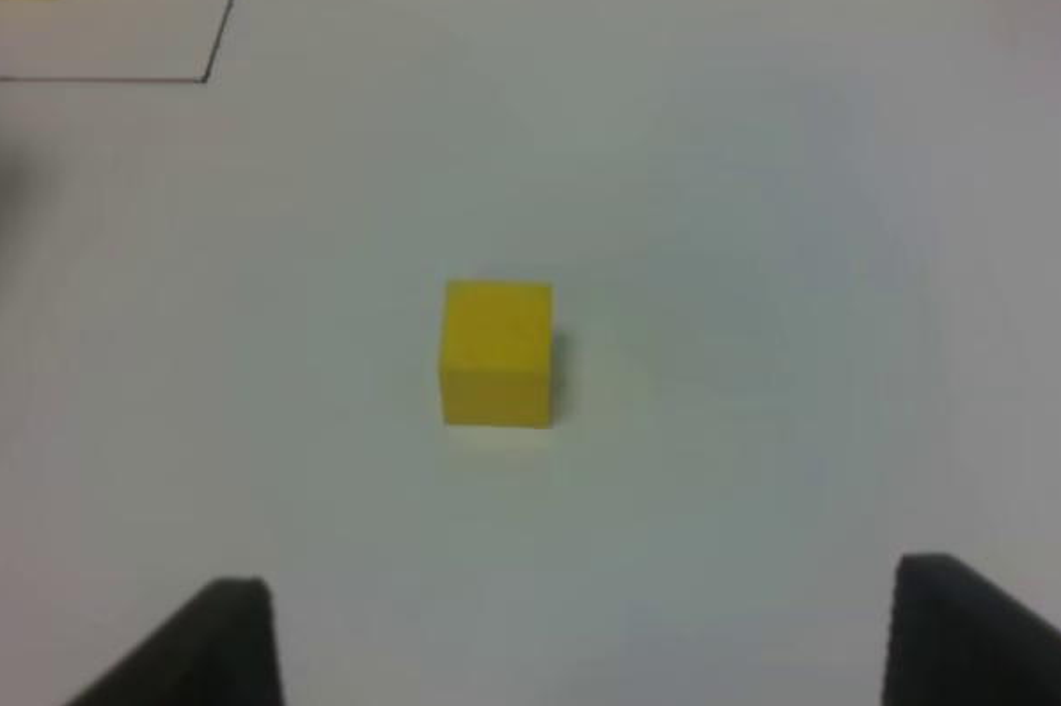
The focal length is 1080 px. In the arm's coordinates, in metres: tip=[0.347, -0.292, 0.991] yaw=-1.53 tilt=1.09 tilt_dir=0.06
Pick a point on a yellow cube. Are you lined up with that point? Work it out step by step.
Yellow cube: at (495, 321)
Where the gripper would land, going straight down: below the picture
Offset right in the picture: about -0.015 m
Offset up in the picture: about 0.204 m
Picture right, in the arm's axes = (cos(yaw), sin(yaw)) = (cos(-1.53), sin(-1.53)) = (0.041, -0.999)
Picture up, in the arm's axes = (-sin(yaw), cos(yaw)) = (0.999, 0.041)
Move = offset right * picture right + offset up * picture up = -0.015 * (0.041, -0.999) + 0.204 * (0.999, 0.041) = (0.203, 0.023) m
New position = tip + move = (0.347, -0.292) + (0.203, 0.023) = (0.550, -0.269) m
Distance to move = sqrt(0.203^2 + 0.023^2) = 0.204 m
Lined up (within 0.02 m)? 0.204 >= 0.02, so no
